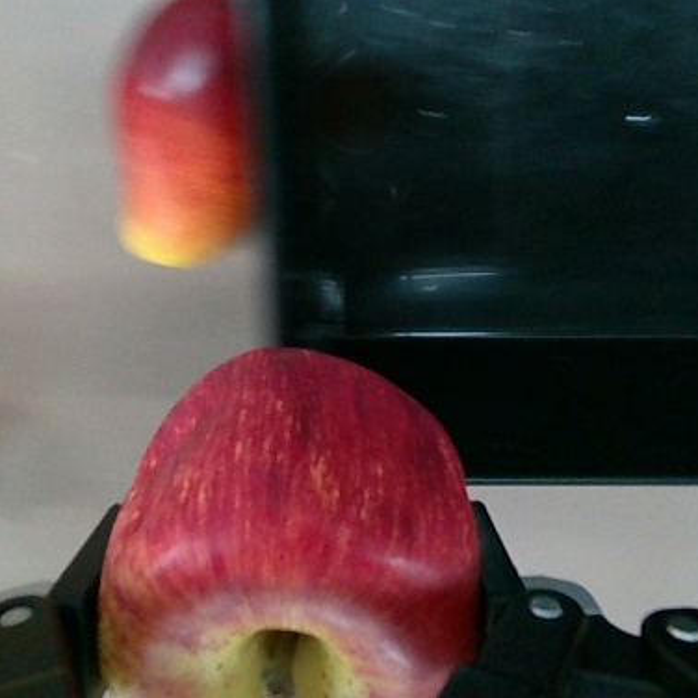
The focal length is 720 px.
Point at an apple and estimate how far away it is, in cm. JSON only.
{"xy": [292, 554], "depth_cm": 11.7}
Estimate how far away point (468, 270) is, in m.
0.355
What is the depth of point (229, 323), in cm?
37.0
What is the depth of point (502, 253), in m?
0.350
